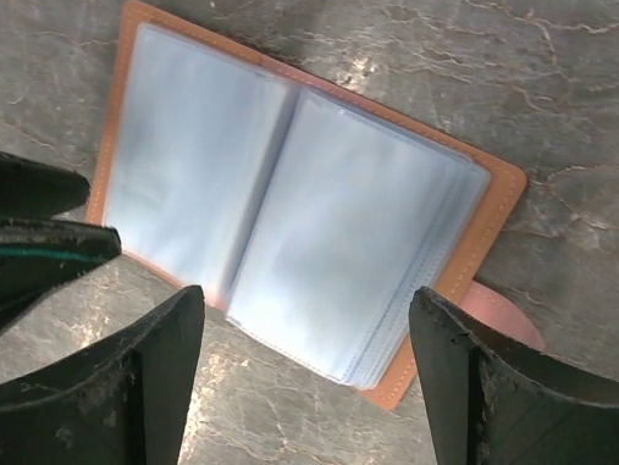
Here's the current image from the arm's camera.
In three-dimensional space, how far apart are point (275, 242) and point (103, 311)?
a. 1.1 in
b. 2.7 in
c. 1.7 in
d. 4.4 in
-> d.
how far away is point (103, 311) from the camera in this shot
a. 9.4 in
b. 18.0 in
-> a.
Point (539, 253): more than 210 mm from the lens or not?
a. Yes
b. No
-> b.
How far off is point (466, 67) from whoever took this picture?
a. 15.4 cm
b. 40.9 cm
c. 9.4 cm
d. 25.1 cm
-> a.
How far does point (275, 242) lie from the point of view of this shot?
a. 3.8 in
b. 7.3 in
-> b.
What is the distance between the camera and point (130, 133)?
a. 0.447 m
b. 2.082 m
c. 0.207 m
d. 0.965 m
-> c.
